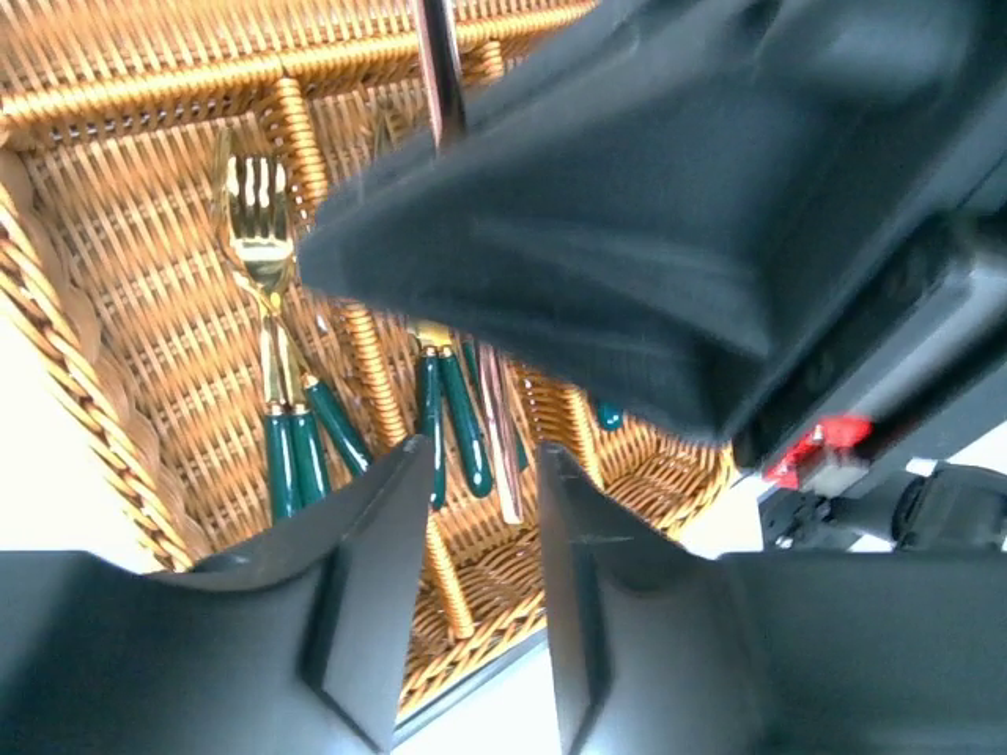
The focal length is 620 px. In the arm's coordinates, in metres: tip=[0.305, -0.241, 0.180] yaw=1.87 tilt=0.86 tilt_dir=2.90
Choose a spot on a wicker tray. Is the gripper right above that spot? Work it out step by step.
Wicker tray: pixel (120, 93)
Where the gripper would land: (318, 367)
Offset right in the picture ≈ -0.068 m
Offset up in the picture ≈ 0.095 m
Picture right, in the arm's axes = (cos(yaw), sin(yaw)) = (cos(1.87), sin(1.87)) = (-0.295, 0.956)
Picture up, in the arm's axes = (-sin(yaw), cos(yaw)) = (-0.956, -0.295)
Move = offset right × picture right + offset up × picture up = -0.068 × (-0.295, 0.956) + 0.095 × (-0.956, -0.295) = (-0.071, -0.093) m
New position = tip + move = (0.305, -0.241) + (-0.071, -0.093) = (0.234, -0.334) m
Distance to move = √((-0.071)² + (-0.093)²) = 0.117 m
Lined up (within 0.02 m)? 0.117 ≥ 0.02, so no
